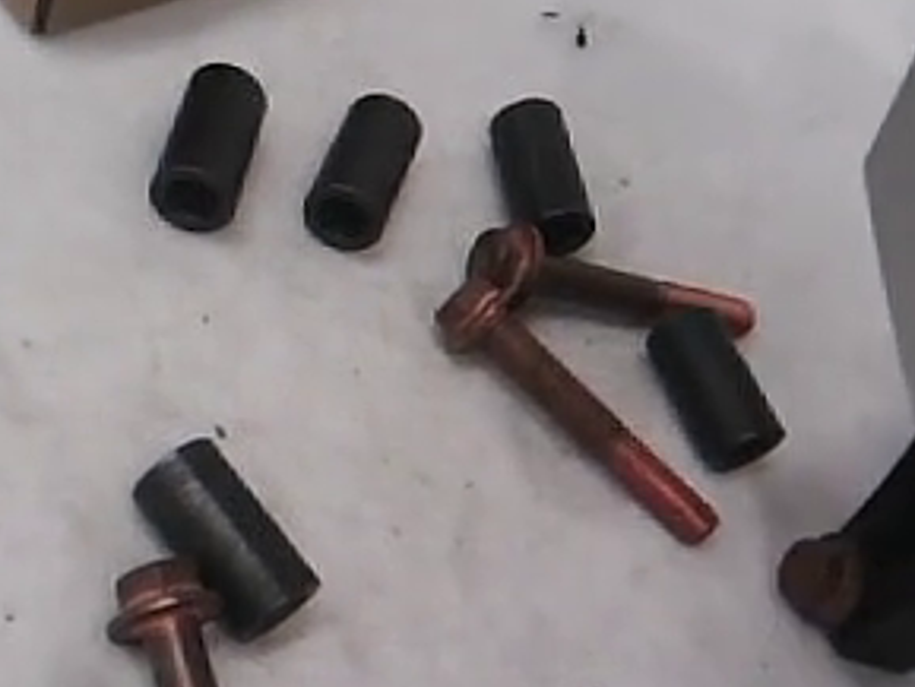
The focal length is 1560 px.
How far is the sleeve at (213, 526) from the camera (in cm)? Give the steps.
Real span ≈ 3.5 cm
Opposite edges: (162, 457), (283, 619)
Span in the image = √((283 − 162)² + (619 − 457)²) = 202 px
Distance = focal length × real span / span in the image = 1560 × 3.5 / 202 = 27.0 cm
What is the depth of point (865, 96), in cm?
43.4
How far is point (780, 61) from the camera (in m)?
0.43
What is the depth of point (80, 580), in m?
0.27
